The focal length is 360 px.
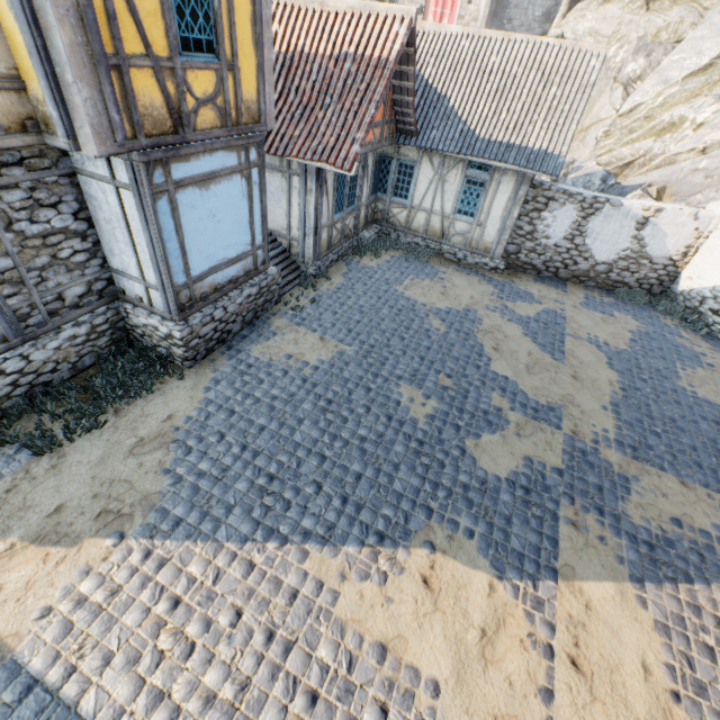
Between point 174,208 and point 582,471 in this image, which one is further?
point 582,471

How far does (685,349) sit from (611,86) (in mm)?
27808

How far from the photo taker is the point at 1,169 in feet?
17.0

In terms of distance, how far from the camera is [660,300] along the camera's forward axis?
41.8 ft

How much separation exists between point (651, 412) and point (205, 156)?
35.7ft

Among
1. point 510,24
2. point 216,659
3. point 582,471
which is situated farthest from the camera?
point 510,24

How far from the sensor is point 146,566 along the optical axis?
480 cm

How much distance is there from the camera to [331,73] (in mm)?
8797

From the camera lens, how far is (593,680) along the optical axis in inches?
176

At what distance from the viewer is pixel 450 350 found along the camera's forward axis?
9250mm

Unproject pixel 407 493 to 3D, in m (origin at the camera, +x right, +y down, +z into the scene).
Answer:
(0.81, 2.25, 6.07)

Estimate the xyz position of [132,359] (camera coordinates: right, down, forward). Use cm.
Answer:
(-467, -1, 738)

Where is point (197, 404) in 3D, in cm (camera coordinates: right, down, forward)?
(-314, 86, 695)

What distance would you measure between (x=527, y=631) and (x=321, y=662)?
107 inches

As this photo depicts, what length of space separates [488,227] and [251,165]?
8.51 metres

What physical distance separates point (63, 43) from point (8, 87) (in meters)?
1.05

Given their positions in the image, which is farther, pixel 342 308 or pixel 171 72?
pixel 342 308

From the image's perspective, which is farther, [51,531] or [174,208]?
[174,208]

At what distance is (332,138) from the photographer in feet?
28.7

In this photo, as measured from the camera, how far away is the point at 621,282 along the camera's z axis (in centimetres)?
1306

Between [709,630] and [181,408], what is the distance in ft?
29.3

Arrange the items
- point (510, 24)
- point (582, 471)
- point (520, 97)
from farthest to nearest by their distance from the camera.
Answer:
point (510, 24), point (520, 97), point (582, 471)

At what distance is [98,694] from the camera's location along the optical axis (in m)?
3.85
